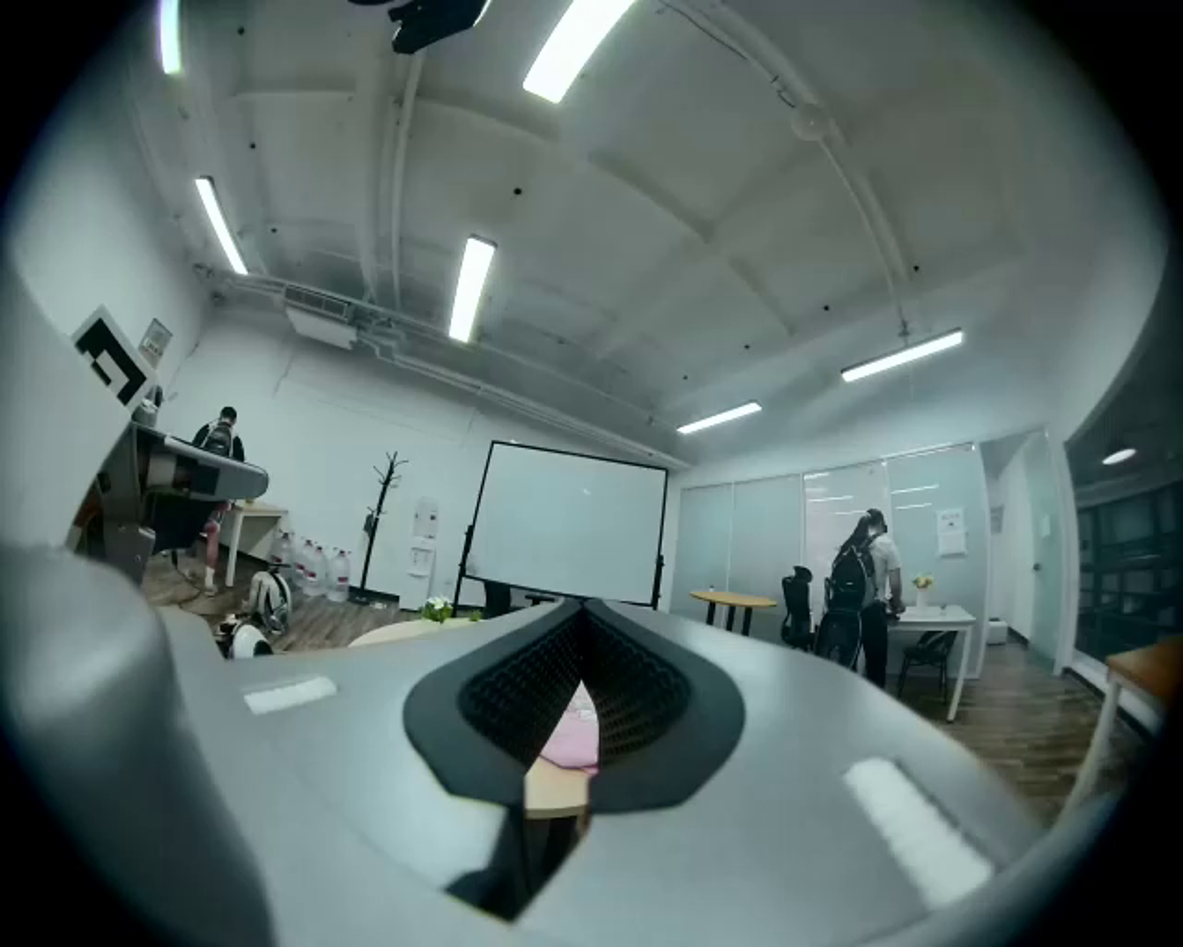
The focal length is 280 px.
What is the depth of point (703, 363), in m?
3.592
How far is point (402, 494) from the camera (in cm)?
296.3
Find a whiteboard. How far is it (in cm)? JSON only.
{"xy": [568, 526], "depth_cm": 169.7}
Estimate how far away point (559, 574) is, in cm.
162.3
